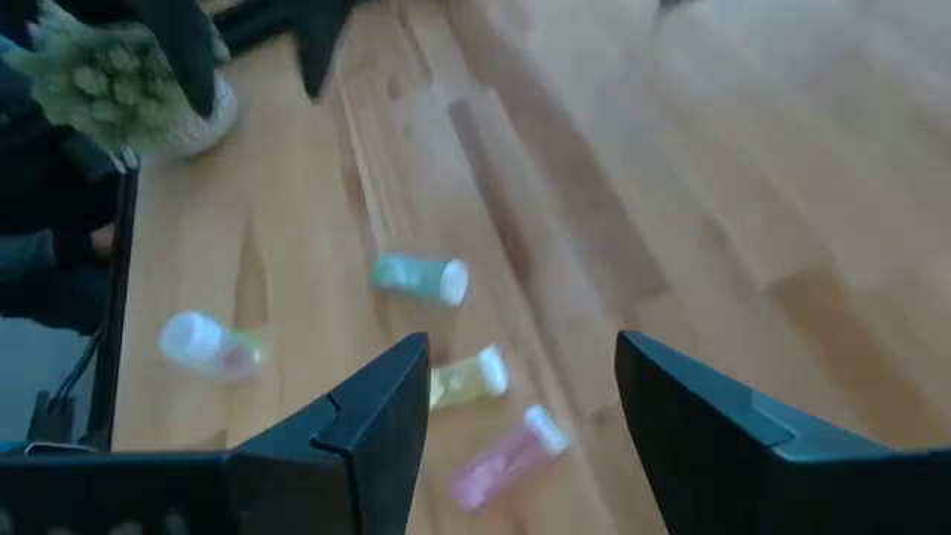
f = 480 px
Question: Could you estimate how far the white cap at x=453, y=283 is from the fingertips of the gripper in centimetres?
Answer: 20.9

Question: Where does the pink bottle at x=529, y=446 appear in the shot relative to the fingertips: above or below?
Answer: Below.

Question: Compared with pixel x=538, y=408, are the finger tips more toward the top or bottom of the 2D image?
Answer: Top.

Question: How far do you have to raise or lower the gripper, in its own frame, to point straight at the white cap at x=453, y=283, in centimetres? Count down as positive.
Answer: 6.5

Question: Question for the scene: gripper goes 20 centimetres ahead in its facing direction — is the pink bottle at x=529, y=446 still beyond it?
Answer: No.

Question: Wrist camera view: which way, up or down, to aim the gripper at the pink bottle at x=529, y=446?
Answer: down

